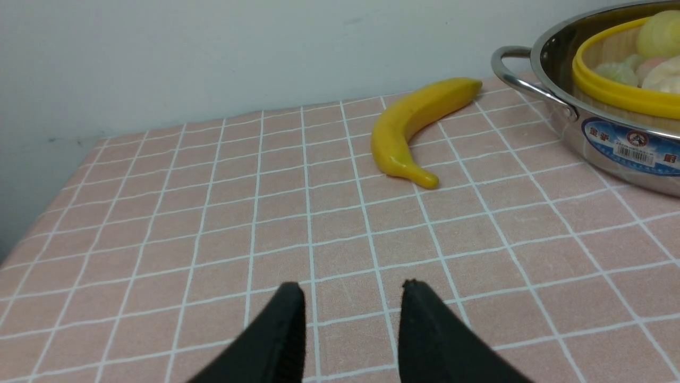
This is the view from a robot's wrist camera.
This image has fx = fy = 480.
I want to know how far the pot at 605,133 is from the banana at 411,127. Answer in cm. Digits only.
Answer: 16.4
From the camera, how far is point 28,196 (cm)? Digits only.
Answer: 59.6
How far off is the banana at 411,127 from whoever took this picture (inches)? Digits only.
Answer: 17.4
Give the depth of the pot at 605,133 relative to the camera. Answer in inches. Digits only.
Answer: 12.9
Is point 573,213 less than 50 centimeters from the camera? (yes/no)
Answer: yes
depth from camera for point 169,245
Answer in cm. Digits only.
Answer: 37.5
